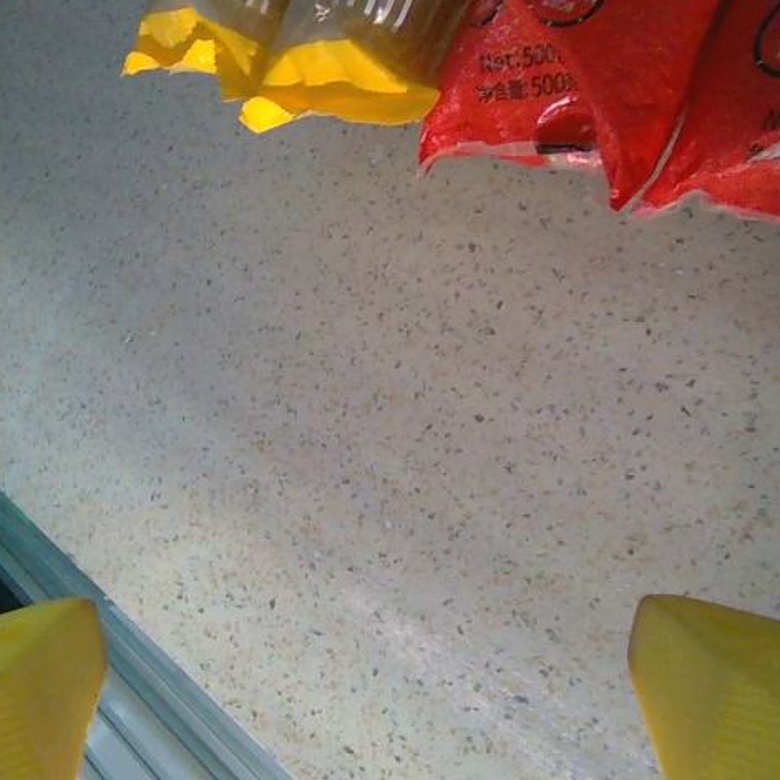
Please report the distance between the fingertips and the red bag near [628, 40]. [centimetres] Number only.

15.3

If you want to line up with the red pack near [510, 103], is it a left or a right move?

right

Compute the depth of the red pack near [510, 103] in camera coordinates. [centimetres] Number only.

18.4

Teleop check: in the wrist view, should I jog up or down to line up with the red pack near [510, 103], and how far, in centimetres? Number only. Count up as positive.

+6.3

